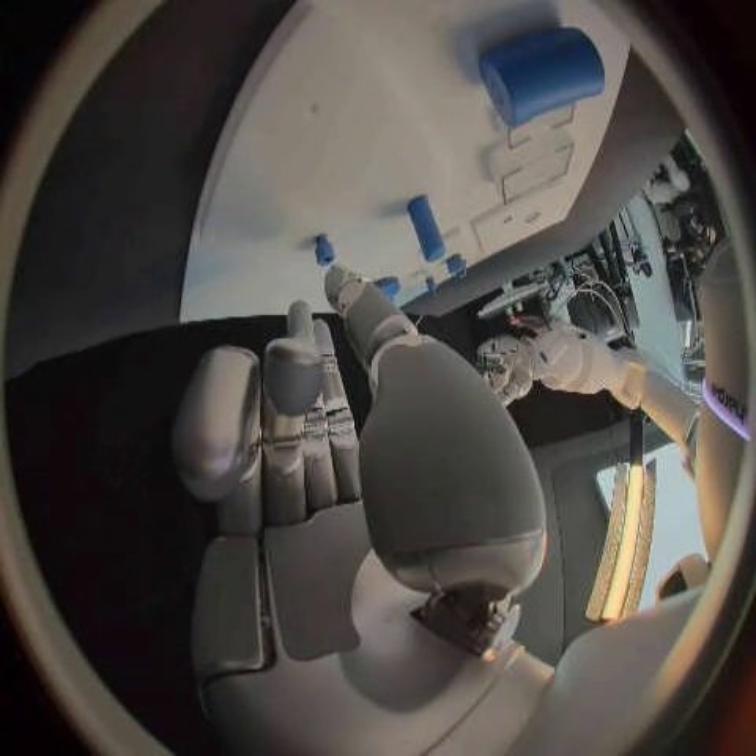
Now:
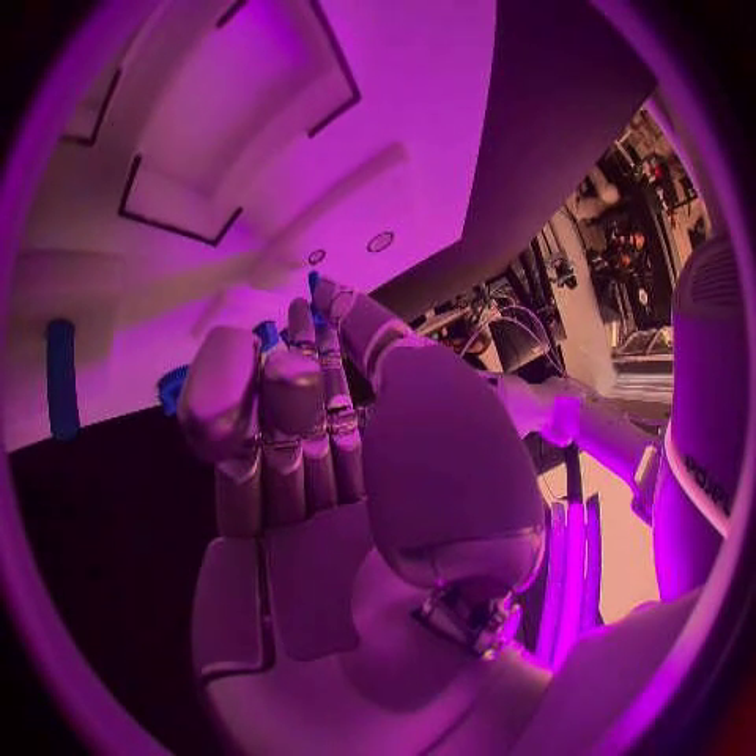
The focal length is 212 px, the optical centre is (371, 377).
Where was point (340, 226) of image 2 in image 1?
[521, 206]
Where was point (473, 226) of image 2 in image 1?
[573, 212]
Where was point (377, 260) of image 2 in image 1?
[522, 228]
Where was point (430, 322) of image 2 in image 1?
[508, 295]
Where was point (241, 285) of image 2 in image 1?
[468, 225]
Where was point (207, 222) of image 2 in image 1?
[508, 194]
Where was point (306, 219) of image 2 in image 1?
[514, 200]
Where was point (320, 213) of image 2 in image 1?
[520, 199]
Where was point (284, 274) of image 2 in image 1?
[486, 226]
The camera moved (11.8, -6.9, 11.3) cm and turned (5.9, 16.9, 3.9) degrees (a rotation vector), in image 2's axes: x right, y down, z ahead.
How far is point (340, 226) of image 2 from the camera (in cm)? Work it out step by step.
Same point in image 1: (521, 206)
Lens distortion: too large to triangulate
Depth by eye ≈ 11.7 cm
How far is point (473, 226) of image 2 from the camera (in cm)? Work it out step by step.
Same point in image 1: (573, 212)
Lens distortion: too large to triangulate
Depth by eye ≈ 19.9 cm
